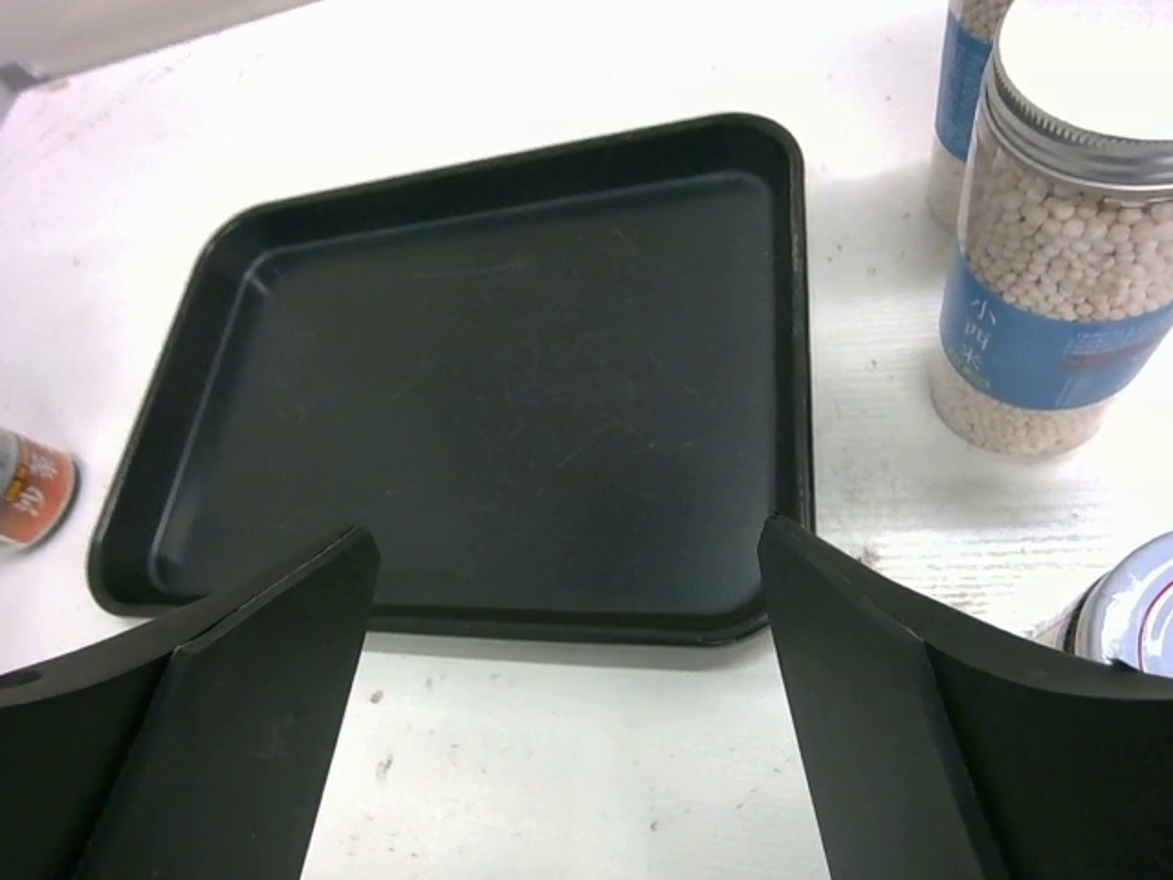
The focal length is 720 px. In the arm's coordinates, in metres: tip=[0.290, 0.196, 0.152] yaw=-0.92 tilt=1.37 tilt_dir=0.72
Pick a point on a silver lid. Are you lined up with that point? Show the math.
Silver lid: pixel (1082, 68)
Spot straight below the gripper: (692, 649)
Gap right in the picture ~ 0.114 m
Gap up in the picture ~ 0.077 m
Picture right, in the arm's axes = (cos(yaw), sin(yaw)) = (cos(-0.92), sin(-0.92)) = (0.606, -0.796)
Picture up, in the arm's axes = (-sin(yaw), cos(yaw)) = (0.796, 0.606)
Move = gap right * picture right + gap up * picture up = 0.114 * (0.606, -0.796) + 0.077 * (0.796, 0.606) = (0.130, -0.044) m
Goal = tip + move = (0.290, 0.196) + (0.130, -0.044) = (0.420, 0.152) m
Distance to move = sqrt(0.130**2 + (-0.044)**2) = 0.137 m
Lined up (within 0.02 m)? 0.137 >= 0.02, so no
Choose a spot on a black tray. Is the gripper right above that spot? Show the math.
Black tray: pixel (526, 365)
Spot straight below the gripper: (692, 649)
Gap right in the picture ~ -0.070 m
Gap up in the picture ~ 0.138 m
Picture right, in the arm's axes = (cos(yaw), sin(yaw)) = (cos(-0.92), sin(-0.92)) = (0.606, -0.796)
Picture up, in the arm's axes = (-sin(yaw), cos(yaw)) = (0.796, 0.606)
Move = gap right * picture right + gap up * picture up = -0.070 * (0.606, -0.796) + 0.138 * (0.796, 0.606) = (0.067, 0.139) m
Goal = tip + move = (0.290, 0.196) + (0.067, 0.139) = (0.357, 0.335) m
Distance to move = sqrt(0.067**2 + 0.139**2) = 0.154 m
Lined up (within 0.02 m)? 0.154 >= 0.02, so no
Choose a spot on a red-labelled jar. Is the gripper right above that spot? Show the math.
Red-labelled jar: pixel (39, 475)
Spot straight below the gripper: (692, 649)
Gap right in the picture ~ -0.345 m
Gap up in the picture ~ 0.115 m
Picture right, in the arm's axes = (cos(yaw), sin(yaw)) = (cos(-0.92), sin(-0.92)) = (0.606, -0.796)
Picture up, in the arm's axes = (-sin(yaw), cos(yaw)) = (0.796, 0.606)
Move = gap right * picture right + gap up * picture up = -0.345 * (0.606, -0.796) + 0.115 * (0.796, 0.606) = (-0.118, 0.344) m
Goal = tip + move = (0.290, 0.196) + (-0.118, 0.344) = (0.172, 0.540) m
Distance to move = sqrt((-0.118)**2 + 0.344**2) = 0.364 m
Lined up (within 0.02 m)? 0.364 >= 0.02, so no
